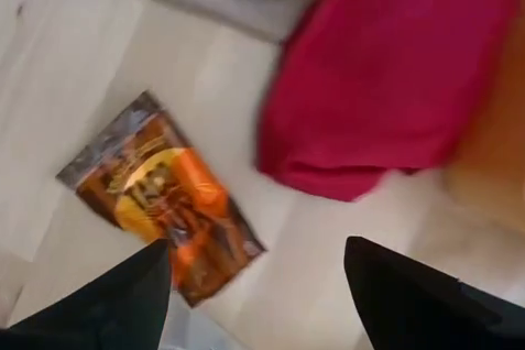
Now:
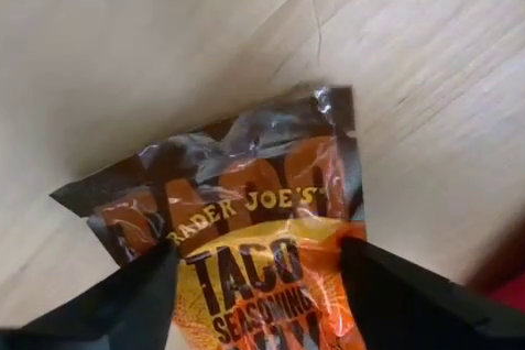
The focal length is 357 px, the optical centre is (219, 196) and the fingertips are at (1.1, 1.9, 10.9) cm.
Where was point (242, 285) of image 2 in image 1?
[153, 194]
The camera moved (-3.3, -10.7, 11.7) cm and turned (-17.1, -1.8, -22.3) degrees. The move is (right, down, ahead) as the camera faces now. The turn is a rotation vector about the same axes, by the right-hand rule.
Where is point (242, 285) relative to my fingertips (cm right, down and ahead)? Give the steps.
Match in image 1: (153, 194)
Lens distortion: small
Without the rotation = (153, 194) rotated by (17.1, 1.8, 22.3) degrees = (188, 62)
Parallax in y = 62 − 285 = -223 px
Pixels from centre = 62 − 196 = -134 px
Depth = (focal length × move down − pixels from centre × move ahead) ÷ parallax = (357 × (-10.7) − (-134) × 11.7) ÷ (-223) = (-3819.9 − (-1567.8)) ÷ (-223) = -2252.1 ÷ (-223) = 10.1 cm
Right of the camera = (x − centre x) × depth ÷ focal length = (242 − 219) × 10.1 ÷ 357 = 0.7 cm
Down from the camera = (y − centre y) × depth ÷ focal length = (285 − 196) × 10.1 ÷ 357 = 2.5 cm
Offset = (right, down, depth) − fingertips = (0.7, 2.5, 10.1) − (1.1, 1.9, 10.9) = (-0.4, 0.6, -0.8) cm
Between the fingers? yes
